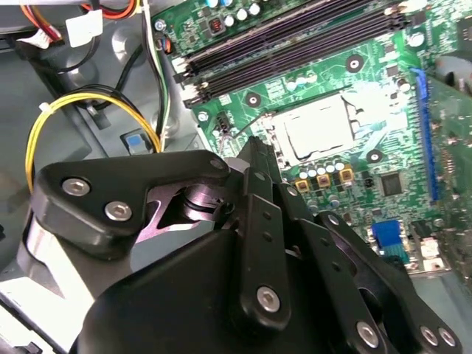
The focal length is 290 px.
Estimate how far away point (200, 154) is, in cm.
11.5
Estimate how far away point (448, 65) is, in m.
0.16
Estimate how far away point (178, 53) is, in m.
0.22
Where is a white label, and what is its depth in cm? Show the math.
Position in the image: (84, 27)
Edges: (81, 16), (90, 40)
Apparent size = √((90 - 81)² + (40 - 16)²) = 26 px
Physical size ≈ 1.2 cm
Distance from the camera = focal length × physical size / apparent size = 290 × 1.2 / 26 = 13.4 cm
